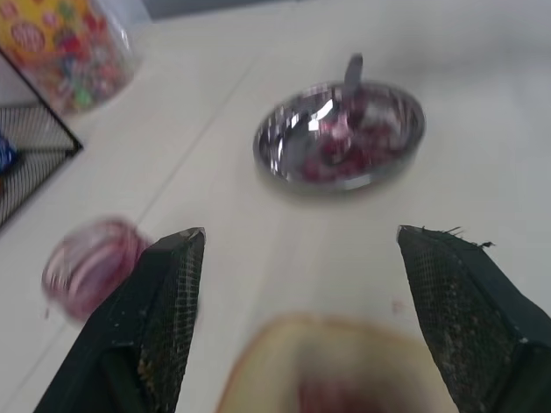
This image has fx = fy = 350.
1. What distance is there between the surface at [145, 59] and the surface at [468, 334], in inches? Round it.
25 inches
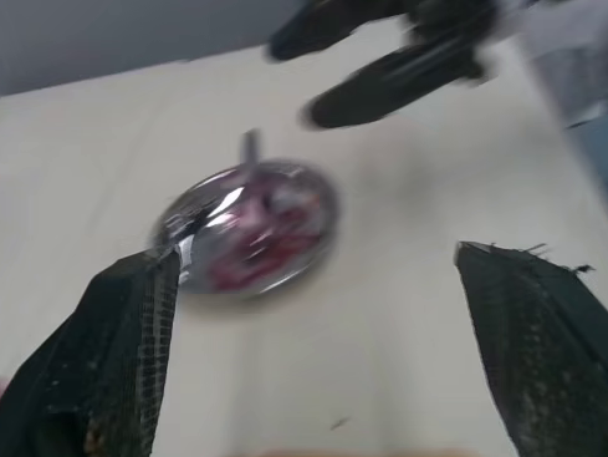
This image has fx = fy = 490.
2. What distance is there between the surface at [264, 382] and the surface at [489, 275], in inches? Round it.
8 inches
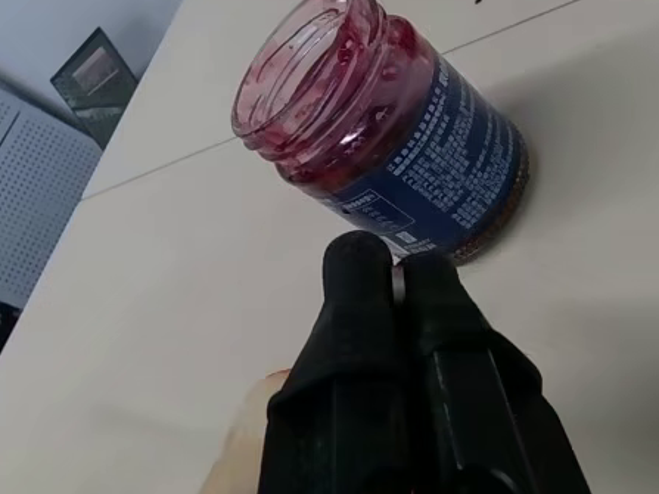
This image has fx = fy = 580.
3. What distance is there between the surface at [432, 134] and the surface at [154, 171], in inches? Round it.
15 inches
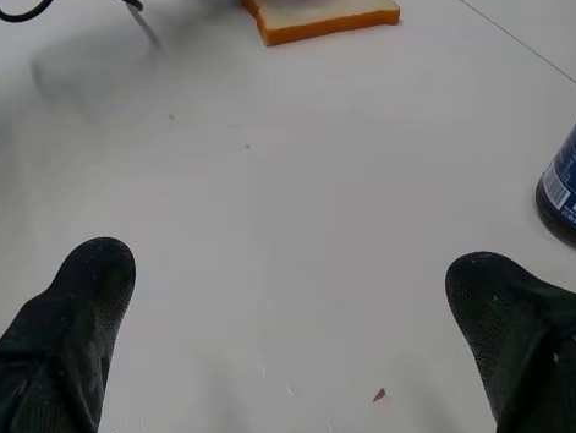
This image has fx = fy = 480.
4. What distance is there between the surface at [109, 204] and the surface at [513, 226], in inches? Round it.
8 inches
